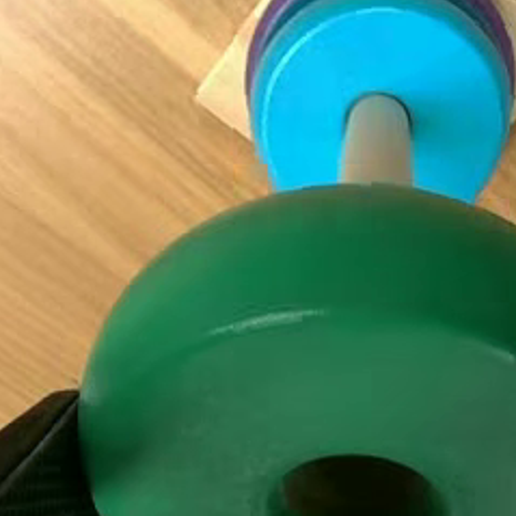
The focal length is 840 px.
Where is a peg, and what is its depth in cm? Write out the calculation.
Location: (376, 139)
Endpoints: (344, 138), (411, 142)
Size in pixels = √((411 − 344)² + (142 − 138)²) = 67 px
Actual size ≈ 1.4 cm
Distance from the camera = focal length × actual size / size in pixels = 840 × 1.4 / 67 = 17.6 cm
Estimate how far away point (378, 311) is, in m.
0.074
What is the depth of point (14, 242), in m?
0.293
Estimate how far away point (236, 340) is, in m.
0.075
